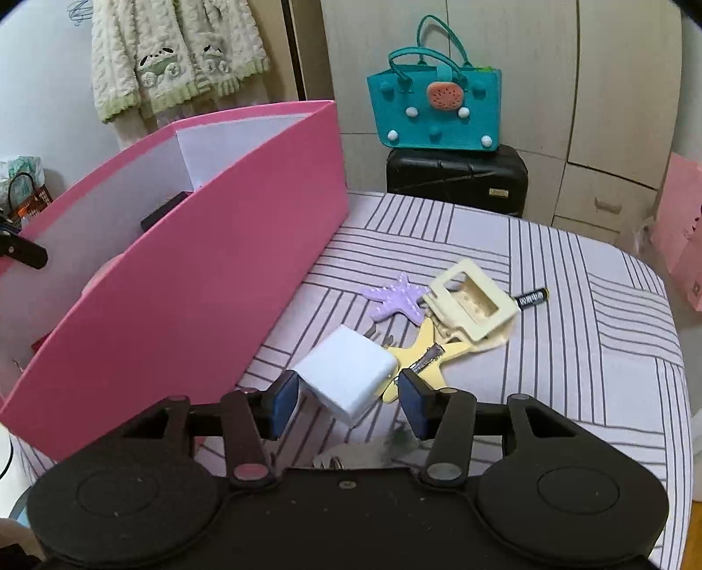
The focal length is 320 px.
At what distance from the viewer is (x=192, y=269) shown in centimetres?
13.4

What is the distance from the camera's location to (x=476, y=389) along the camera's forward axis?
0.562 feet

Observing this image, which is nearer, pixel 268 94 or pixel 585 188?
pixel 585 188

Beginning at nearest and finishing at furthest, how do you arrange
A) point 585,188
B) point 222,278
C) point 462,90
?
point 222,278
point 462,90
point 585,188

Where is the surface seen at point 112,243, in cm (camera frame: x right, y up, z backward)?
(-23.2, 6.1, -26.0)

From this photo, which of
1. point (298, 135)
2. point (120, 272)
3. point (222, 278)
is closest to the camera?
point (120, 272)

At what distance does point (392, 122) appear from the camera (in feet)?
2.275

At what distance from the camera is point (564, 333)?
0.187m

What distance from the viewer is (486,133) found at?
0.633m

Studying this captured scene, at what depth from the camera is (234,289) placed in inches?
6.50

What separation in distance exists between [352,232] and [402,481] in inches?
9.73

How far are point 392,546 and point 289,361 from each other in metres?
0.162

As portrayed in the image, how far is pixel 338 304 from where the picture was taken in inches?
8.89

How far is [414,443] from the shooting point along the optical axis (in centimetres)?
15.2

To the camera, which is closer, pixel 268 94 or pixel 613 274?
pixel 613 274

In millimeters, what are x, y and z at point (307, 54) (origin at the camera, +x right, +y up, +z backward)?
(-138, 893, -906)

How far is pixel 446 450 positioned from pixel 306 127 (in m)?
0.203

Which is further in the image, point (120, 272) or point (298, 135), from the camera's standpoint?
point (298, 135)

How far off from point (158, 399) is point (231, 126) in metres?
0.263

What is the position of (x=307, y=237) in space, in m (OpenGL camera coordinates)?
(-0.028, 0.049, -0.233)

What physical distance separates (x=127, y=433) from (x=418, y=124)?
799 mm

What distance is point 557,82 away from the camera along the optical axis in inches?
22.46

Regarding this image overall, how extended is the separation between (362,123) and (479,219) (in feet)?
2.545
